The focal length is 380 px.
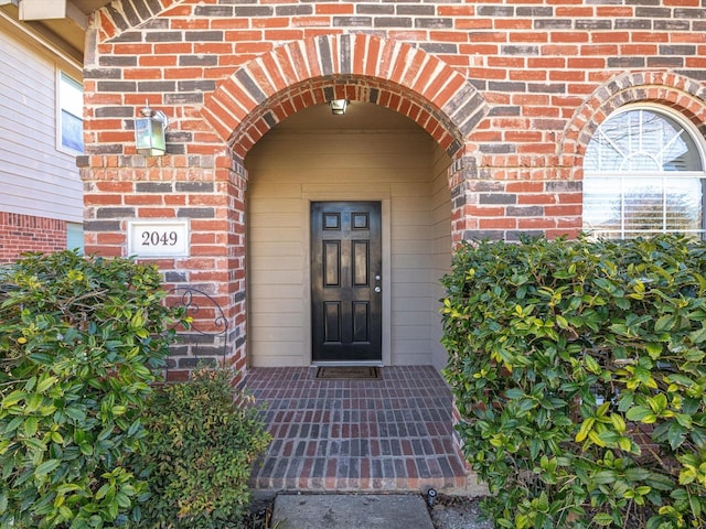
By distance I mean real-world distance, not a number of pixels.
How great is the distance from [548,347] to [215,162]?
2.17 m

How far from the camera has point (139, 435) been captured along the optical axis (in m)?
1.65

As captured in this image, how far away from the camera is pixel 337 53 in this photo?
2.41 m

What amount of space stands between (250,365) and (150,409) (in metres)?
2.72

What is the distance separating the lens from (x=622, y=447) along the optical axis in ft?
4.32

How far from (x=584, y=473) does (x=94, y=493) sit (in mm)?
2108

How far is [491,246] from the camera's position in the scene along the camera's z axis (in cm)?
215

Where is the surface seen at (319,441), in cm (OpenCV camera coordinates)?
(-25, 130, 277)

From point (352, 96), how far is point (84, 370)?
2.32m

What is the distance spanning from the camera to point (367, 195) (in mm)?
4660

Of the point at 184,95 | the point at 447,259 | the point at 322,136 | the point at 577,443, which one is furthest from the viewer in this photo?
the point at 322,136

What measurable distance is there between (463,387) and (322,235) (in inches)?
119

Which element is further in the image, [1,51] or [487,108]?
[1,51]

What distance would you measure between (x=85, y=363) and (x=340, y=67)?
2.13 m

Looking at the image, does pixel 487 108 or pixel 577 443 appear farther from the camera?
pixel 487 108

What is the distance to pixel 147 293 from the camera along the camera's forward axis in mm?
1933

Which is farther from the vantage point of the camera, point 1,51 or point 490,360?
point 1,51

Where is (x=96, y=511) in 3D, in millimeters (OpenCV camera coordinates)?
(-1056, 1020, 1550)

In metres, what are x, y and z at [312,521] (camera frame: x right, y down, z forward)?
(-0.23, 1.46, 2.14)

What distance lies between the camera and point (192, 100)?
244cm

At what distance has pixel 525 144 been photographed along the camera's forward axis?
2467 mm

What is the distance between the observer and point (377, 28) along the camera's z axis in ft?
7.98

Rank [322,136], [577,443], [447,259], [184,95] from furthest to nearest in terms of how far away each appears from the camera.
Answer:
[322,136] → [447,259] → [184,95] → [577,443]
